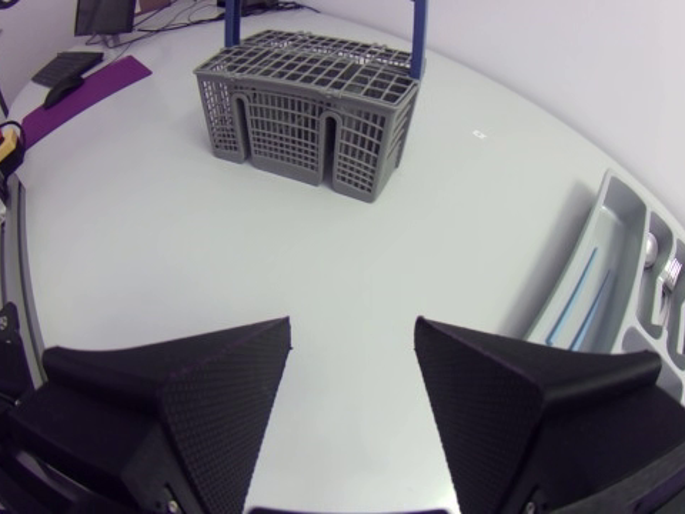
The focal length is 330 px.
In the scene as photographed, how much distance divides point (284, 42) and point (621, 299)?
1.570 ft

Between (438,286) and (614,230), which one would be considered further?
(614,230)

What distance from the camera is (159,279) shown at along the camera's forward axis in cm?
27.0

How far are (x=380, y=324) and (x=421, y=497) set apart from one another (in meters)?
0.146

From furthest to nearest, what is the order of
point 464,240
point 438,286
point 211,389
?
point 464,240 > point 438,286 > point 211,389

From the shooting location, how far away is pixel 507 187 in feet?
1.225

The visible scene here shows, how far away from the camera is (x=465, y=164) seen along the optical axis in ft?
1.286

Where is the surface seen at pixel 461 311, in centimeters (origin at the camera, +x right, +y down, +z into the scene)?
(10.5, 5.0, 27.2)

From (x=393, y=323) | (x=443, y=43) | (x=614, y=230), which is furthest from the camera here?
(x=443, y=43)

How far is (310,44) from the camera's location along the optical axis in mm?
313

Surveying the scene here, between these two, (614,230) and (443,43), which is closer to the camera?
(614,230)

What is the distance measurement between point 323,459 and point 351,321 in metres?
0.113

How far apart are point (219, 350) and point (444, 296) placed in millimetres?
243

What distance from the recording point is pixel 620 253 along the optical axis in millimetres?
319

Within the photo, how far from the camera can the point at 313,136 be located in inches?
11.69

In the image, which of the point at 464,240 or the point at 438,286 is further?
the point at 464,240

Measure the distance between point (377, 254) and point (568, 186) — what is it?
0.335m

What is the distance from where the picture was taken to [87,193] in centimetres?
32.6

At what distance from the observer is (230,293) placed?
0.883 ft

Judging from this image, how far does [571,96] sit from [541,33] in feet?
0.478

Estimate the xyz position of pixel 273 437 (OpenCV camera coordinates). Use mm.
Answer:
(-51, 131, 206)

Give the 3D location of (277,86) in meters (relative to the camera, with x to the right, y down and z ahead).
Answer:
(-0.059, -0.150, 0.255)

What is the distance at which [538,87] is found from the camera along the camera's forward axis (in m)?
0.529
